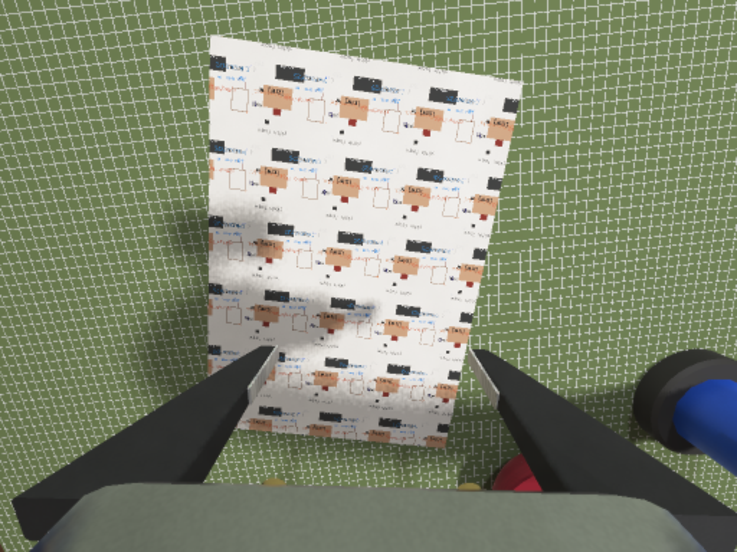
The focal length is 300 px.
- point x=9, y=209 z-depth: 22.0 cm
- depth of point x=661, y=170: 22.0 cm
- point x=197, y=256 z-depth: 22.9 cm
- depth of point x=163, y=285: 23.4 cm
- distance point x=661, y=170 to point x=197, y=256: 34.8 cm
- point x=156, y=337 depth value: 24.4 cm
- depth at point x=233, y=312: 23.9 cm
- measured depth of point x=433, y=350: 24.9 cm
